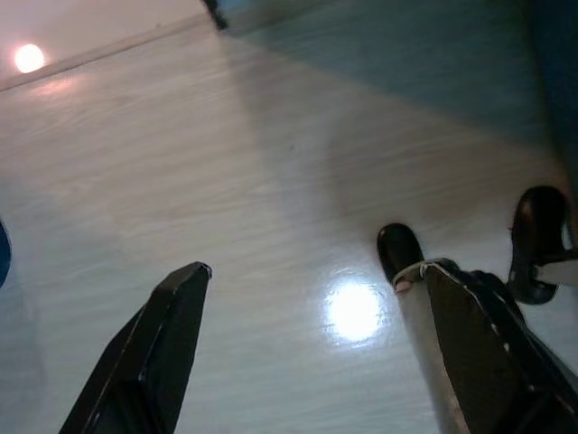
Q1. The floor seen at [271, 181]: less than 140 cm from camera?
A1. Yes

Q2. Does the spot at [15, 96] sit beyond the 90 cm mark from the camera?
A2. No

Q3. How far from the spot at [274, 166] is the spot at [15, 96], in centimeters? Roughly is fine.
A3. roughly 51 cm

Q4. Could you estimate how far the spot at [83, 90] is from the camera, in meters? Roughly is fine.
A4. 0.66 m from the camera.

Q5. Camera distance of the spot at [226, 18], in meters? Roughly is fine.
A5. Its depth is about 0.60 m.

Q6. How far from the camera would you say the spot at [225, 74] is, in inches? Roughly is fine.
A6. 25 in or so.

